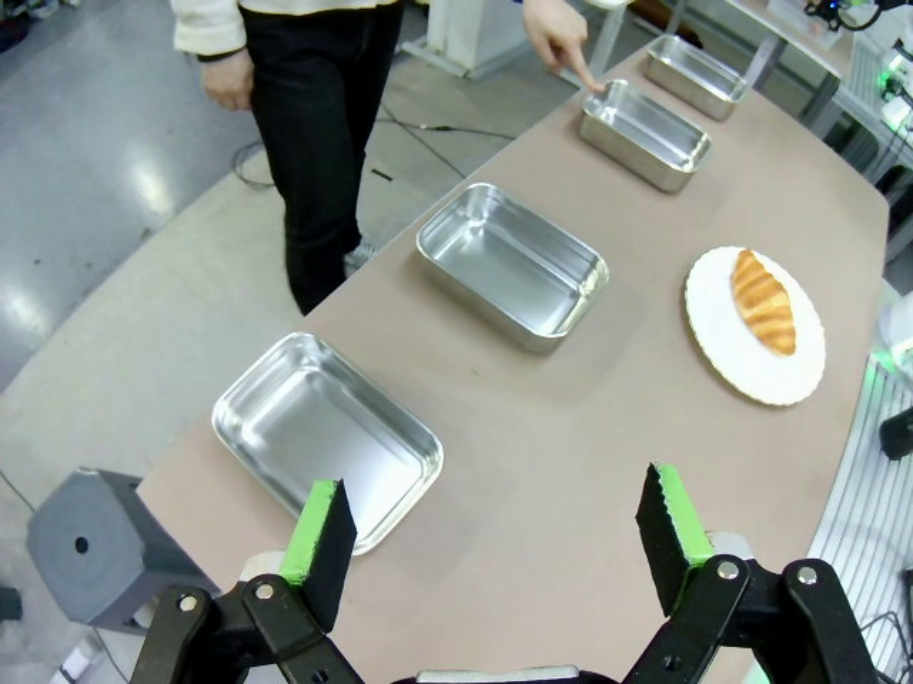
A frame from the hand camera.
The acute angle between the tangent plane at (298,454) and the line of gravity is 88°.
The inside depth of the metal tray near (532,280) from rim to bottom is 4.8 centimetres.
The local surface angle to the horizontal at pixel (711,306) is 7°.
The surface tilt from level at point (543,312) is 1°.
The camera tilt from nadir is 26°.
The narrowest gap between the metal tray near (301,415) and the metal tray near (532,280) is 12.5 centimetres.
